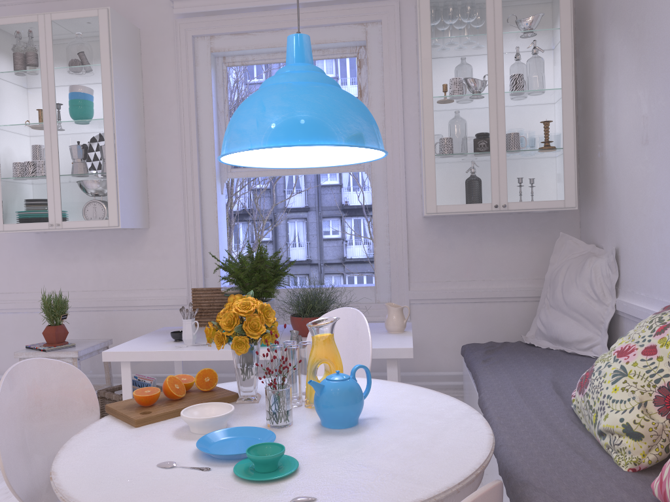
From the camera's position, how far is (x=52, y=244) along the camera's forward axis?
3.94 meters

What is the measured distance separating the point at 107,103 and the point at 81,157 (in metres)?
0.36

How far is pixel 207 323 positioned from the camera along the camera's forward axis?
3.50 metres

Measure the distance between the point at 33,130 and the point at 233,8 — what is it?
1.43 metres

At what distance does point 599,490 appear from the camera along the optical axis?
4.81 feet

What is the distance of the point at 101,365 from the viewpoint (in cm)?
393

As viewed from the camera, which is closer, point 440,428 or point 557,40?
point 440,428

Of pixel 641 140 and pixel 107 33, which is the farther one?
pixel 107 33

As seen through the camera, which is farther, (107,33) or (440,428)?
(107,33)

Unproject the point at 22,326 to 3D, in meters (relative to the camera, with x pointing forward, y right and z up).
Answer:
(3.99, -2.15, -0.52)

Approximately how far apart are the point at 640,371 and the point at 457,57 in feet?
6.85

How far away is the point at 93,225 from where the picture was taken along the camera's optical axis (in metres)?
3.48

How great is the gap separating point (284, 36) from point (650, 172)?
2332 millimetres

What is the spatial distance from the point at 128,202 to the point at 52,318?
0.82m

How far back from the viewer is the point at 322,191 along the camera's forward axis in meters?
7.07

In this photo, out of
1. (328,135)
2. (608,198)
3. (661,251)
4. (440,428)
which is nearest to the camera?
(440,428)

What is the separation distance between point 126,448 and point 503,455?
3.52ft

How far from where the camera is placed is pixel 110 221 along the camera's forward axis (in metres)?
3.47

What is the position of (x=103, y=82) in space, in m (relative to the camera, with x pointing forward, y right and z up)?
(3.44, -1.37, 1.00)

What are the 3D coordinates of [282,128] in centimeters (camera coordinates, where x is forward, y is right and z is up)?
(169, -15, 36)

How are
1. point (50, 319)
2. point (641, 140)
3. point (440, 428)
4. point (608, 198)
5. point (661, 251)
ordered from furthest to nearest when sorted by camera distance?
point (50, 319) → point (608, 198) → point (641, 140) → point (661, 251) → point (440, 428)

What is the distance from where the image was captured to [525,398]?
225cm

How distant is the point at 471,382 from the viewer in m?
2.96
